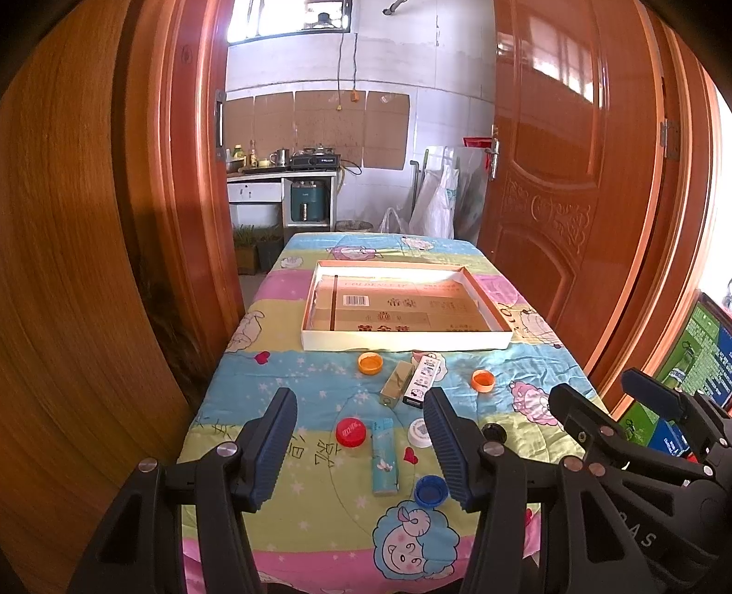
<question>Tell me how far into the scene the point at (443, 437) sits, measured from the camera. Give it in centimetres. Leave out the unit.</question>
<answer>8.9</answer>
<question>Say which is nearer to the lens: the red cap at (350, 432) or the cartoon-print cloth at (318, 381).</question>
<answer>red cap</answer>
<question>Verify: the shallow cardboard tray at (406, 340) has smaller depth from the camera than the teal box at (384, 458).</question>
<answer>no</answer>
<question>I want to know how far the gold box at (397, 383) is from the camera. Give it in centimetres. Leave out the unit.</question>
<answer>30.6</answer>
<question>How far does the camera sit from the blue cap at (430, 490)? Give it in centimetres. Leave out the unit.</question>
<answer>20.2</answer>
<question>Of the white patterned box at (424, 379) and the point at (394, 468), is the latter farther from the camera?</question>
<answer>no</answer>
